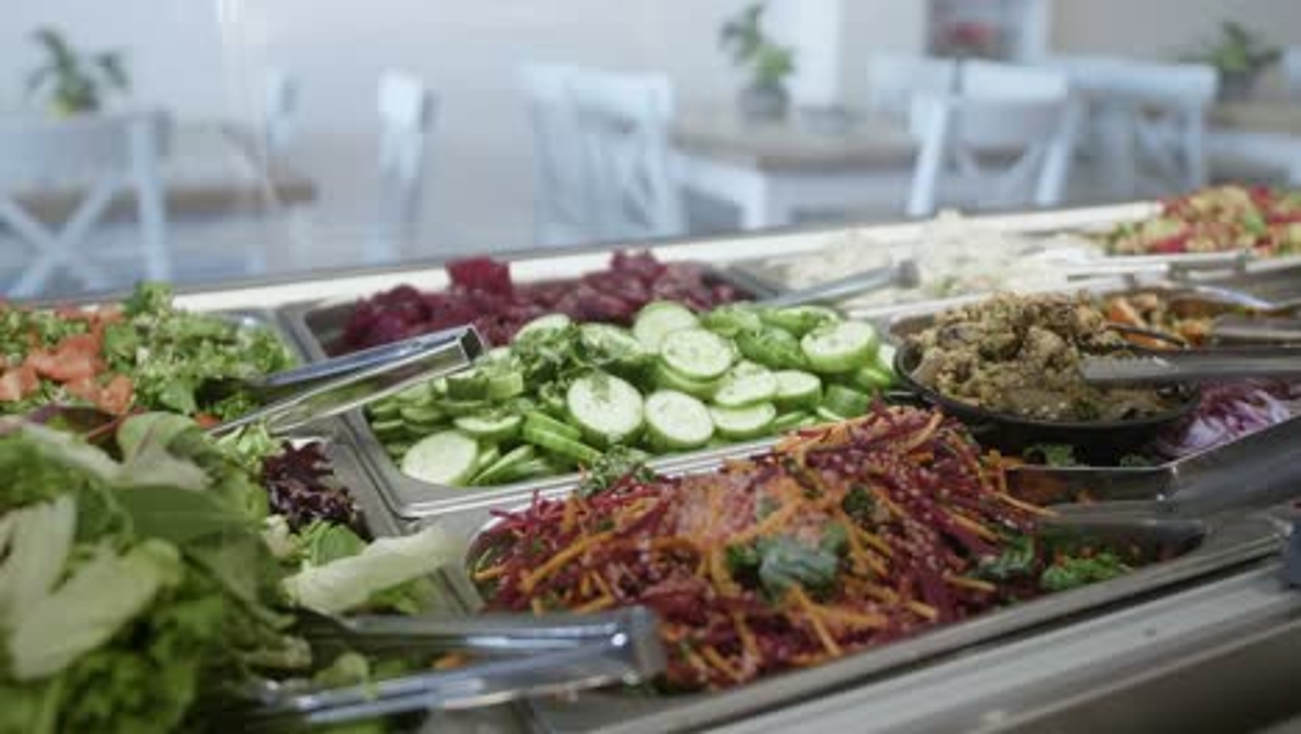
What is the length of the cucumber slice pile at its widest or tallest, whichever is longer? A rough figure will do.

~285 millimeters.

